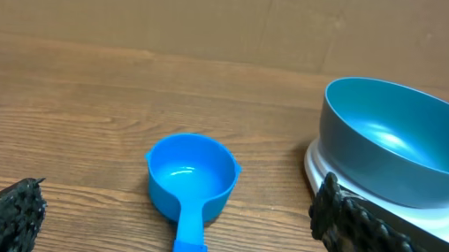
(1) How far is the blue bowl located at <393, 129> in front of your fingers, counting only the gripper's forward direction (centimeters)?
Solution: 23.3 cm.
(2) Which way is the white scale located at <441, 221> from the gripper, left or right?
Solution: Right.
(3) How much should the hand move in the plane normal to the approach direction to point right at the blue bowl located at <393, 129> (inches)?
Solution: Right by 10.5 in and down by 5.0 in.
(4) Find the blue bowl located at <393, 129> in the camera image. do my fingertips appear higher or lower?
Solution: Lower.
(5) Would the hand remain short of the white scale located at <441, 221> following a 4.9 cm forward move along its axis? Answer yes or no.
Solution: Yes.
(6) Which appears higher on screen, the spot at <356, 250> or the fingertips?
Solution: The fingertips.
